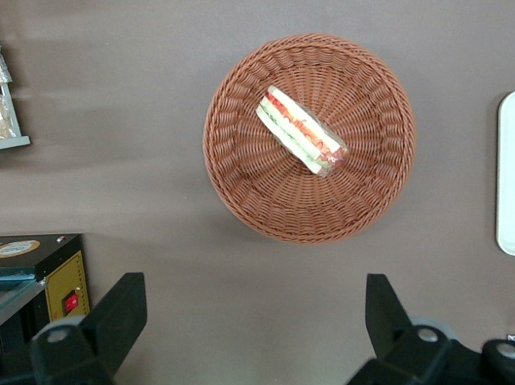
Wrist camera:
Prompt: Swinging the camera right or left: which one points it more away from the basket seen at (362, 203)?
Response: left

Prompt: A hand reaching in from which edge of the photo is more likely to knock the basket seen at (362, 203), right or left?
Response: right

